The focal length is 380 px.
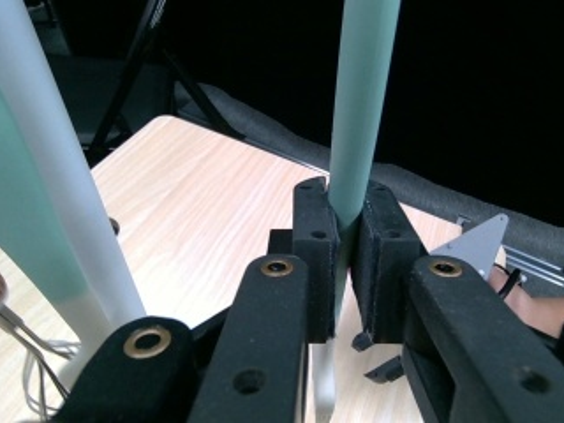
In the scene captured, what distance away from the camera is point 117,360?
0.186 ft

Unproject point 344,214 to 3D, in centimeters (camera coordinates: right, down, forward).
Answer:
(1.6, 0.1, 9.6)

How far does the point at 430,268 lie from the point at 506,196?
1.302m

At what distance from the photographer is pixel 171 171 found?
23.09 inches

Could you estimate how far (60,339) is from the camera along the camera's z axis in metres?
0.415

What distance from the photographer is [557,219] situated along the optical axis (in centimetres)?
115.5

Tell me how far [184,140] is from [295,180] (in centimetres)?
19.5

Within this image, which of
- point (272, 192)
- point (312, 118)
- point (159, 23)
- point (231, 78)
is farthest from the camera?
point (231, 78)

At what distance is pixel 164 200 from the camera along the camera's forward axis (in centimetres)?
54.9

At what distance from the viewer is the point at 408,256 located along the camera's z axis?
3.16 inches

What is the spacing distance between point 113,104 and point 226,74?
2.328 ft

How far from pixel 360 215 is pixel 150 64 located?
4.335 feet

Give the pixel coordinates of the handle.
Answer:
[362,97]

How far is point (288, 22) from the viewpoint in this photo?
3.821 feet

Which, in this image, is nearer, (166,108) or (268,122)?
(166,108)

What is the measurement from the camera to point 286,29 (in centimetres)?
118.4

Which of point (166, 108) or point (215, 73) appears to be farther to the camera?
point (215, 73)

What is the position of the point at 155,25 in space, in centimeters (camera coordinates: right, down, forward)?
(-24.0, -35.7, 75.2)
